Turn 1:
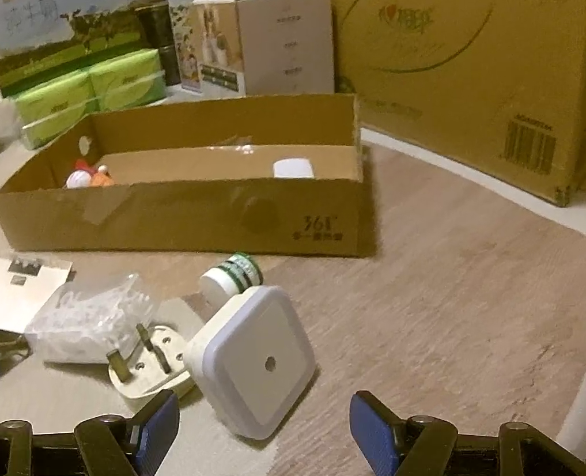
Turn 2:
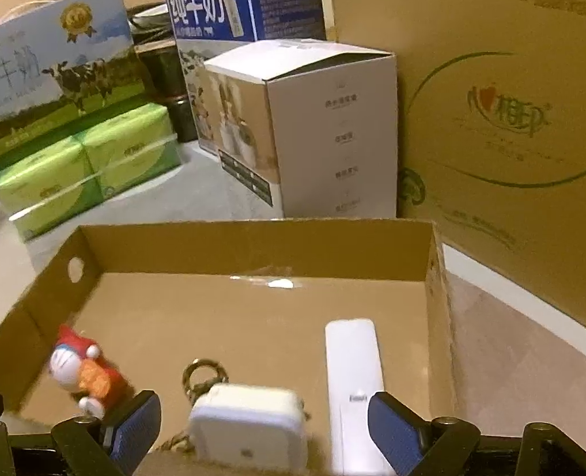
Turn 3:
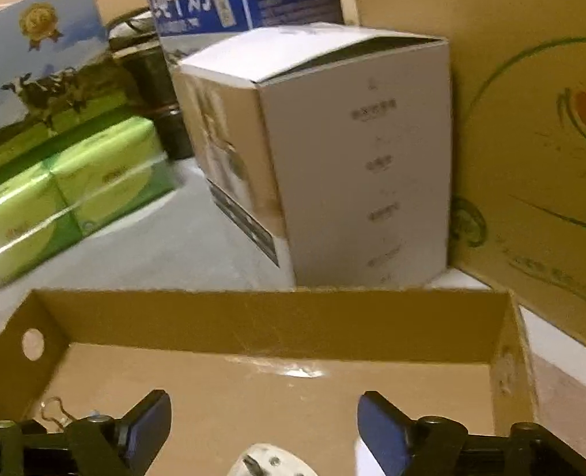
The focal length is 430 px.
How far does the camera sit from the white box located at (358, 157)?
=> The depth is 9.0in.
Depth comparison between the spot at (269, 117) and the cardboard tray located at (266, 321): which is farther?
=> The cardboard tray located at (266, 321) is deeper.
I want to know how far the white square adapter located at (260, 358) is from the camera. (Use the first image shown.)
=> Roughly 7.9in from the viewpoint.
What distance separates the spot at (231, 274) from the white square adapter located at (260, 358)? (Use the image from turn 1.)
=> About 3.4in, straight-line.
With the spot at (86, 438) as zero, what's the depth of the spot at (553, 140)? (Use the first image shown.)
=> The gap is 10.9in.
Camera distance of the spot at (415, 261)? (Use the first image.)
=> About 12.5in from the camera.
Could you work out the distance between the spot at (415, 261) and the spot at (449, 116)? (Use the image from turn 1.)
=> That's roughly 8.2in.
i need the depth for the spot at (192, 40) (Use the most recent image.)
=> 15.3in or so.
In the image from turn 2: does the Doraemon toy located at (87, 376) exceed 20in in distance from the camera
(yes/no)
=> no
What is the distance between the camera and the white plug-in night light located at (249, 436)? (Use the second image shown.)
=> About 8.1in.
